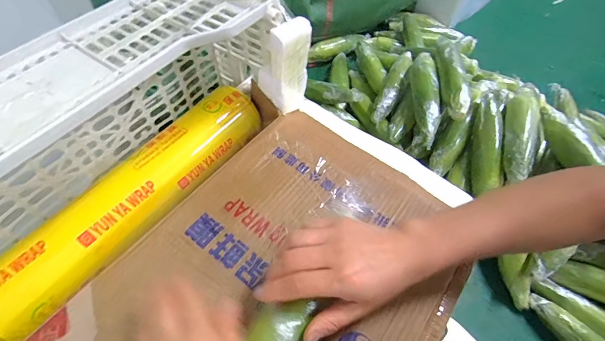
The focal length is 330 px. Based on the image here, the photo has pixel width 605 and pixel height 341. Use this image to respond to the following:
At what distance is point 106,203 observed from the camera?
40.9cm

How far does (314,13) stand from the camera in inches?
36.21

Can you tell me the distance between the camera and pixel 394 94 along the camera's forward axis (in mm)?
762

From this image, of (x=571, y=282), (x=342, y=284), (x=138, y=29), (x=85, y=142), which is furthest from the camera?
(x=571, y=282)

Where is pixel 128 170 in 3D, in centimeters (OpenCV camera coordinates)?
(-22.8, 0.0, 43.4)

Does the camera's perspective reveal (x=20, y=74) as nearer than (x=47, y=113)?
No

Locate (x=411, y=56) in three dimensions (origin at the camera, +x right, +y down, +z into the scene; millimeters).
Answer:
(288, -299, 871)

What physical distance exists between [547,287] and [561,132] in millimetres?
293

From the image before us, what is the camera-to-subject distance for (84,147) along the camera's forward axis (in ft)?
1.428

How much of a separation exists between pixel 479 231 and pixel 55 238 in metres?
0.454

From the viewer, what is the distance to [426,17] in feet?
3.672

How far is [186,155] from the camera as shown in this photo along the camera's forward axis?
0.466 meters

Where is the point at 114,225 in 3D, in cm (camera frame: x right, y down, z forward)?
(-23.1, 6.8, 40.5)

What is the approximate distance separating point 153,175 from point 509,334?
656 mm

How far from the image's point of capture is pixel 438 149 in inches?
27.00

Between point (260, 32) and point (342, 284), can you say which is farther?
point (260, 32)

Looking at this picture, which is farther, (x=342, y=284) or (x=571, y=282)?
(x=571, y=282)

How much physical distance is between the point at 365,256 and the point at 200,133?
0.308 meters

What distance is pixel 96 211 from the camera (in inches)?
15.88

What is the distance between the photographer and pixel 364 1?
3.298 ft

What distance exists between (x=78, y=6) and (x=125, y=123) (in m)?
0.231

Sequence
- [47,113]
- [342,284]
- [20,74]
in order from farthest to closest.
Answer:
[20,74]
[47,113]
[342,284]

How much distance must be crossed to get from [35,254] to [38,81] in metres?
0.189
